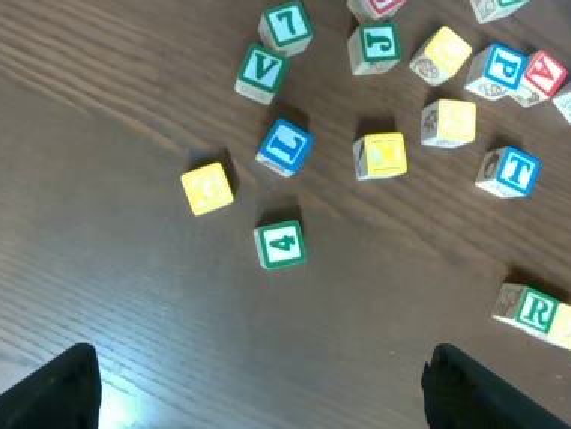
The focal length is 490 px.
In three-dimensional space, how far apart are the point at (568, 95) and the point at (377, 193) (centimetres)? Just the number.
Answer: 17.7
please estimate depth for the point at (299, 104)
Answer in centimetres. Just the number.
Answer: 38.8
What depth does the camera see the point at (128, 371) at (centimetres)? Just the number.
Answer: 35.8
dist the point at (395, 94) to the point at (537, 86) (centimetres)? Just the number.
Answer: 10.8
